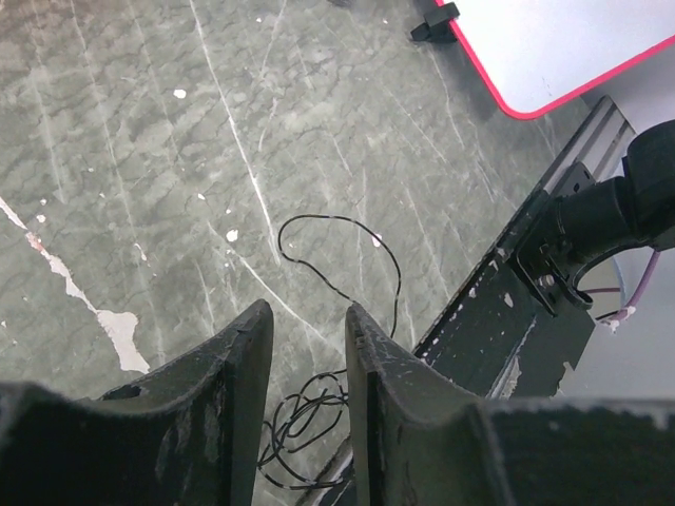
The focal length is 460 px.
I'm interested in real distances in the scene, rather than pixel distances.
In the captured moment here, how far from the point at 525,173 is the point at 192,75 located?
0.33 metres

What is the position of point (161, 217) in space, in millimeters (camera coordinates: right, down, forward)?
(-96, -19, 247)

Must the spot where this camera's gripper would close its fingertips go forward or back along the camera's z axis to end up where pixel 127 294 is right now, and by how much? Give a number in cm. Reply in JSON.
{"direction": "forward", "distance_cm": 7.7}

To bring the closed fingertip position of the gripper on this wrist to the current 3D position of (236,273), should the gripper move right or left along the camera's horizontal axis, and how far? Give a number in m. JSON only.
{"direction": "left", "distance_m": 0.048}

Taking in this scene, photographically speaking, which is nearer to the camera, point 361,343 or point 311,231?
point 361,343

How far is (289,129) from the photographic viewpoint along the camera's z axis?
31.4cm

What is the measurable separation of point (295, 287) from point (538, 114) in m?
0.27

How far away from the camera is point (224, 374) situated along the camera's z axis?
3.40 inches

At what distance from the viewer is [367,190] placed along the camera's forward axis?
33.5cm

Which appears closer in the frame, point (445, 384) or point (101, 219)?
point (445, 384)

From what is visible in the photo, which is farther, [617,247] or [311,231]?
[617,247]

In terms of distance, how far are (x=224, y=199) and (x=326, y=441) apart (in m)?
0.15

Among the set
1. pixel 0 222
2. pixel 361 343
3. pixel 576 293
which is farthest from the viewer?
pixel 576 293

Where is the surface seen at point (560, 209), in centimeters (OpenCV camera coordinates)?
(21.0, -4.1, 43.3)

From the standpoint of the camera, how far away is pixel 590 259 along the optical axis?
0.42 meters

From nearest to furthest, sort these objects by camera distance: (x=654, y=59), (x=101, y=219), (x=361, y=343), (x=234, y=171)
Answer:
(x=361, y=343) → (x=101, y=219) → (x=234, y=171) → (x=654, y=59)

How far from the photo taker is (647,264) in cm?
52.7

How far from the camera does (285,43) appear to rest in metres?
0.34

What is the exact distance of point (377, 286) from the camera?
312mm

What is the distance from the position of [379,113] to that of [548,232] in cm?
19.5

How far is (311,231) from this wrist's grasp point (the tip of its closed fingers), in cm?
15.2

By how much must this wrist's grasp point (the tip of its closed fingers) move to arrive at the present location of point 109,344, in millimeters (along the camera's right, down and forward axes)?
(-100, 25, 66)

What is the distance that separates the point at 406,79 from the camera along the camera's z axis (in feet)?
1.32

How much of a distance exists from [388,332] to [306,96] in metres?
0.18

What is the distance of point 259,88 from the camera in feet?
1.02

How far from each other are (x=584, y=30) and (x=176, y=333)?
1.333 feet

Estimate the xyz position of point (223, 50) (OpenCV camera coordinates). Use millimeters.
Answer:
(-77, -137, 304)
